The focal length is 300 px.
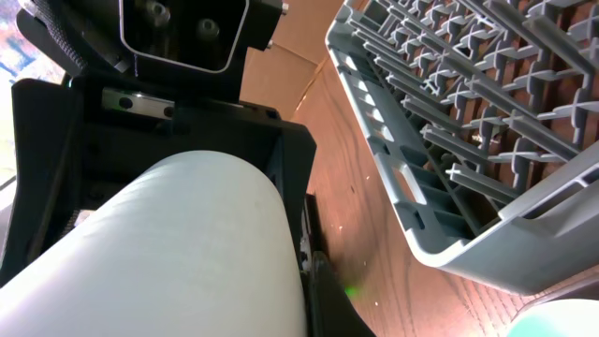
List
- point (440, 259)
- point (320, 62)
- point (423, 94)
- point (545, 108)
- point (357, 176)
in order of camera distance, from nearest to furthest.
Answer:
1. point (440, 259)
2. point (545, 108)
3. point (423, 94)
4. point (357, 176)
5. point (320, 62)

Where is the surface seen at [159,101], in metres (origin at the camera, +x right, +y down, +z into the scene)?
(-0.062, -0.030, 0.137)

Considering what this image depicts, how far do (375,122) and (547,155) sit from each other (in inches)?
6.71

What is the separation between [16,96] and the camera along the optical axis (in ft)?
0.339

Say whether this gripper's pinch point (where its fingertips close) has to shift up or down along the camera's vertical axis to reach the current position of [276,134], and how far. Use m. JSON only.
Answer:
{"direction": "up", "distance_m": 0.051}

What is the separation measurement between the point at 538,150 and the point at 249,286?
28.4 cm

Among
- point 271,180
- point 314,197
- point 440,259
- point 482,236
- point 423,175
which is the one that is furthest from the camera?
point 314,197

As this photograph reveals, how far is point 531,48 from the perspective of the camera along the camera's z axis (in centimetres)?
28.3

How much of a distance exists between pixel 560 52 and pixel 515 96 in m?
0.079

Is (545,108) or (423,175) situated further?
(423,175)

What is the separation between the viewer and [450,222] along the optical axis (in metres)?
0.273

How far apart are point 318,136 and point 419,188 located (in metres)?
0.421

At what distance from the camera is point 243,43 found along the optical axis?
0.415ft

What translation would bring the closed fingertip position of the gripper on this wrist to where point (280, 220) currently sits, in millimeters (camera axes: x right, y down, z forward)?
(-5, -18, 2)

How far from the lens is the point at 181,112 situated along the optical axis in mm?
134

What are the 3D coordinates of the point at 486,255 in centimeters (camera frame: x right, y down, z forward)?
(12.5, 5.8, 19.9)

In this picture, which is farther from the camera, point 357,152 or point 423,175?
point 357,152

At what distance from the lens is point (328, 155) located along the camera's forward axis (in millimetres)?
624

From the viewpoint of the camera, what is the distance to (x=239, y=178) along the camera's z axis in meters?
0.098

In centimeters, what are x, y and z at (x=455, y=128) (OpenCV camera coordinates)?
(17.2, -4.2, 32.7)

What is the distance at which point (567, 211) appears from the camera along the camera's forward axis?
18.3 centimetres

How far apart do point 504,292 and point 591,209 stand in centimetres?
11.5

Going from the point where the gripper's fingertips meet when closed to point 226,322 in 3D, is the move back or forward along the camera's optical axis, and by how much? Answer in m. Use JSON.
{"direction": "back", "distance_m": 0.042}

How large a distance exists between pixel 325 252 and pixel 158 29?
46.2 cm

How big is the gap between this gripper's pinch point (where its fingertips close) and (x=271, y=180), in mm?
59

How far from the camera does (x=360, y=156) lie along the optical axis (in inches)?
20.36

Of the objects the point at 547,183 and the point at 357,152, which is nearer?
the point at 547,183
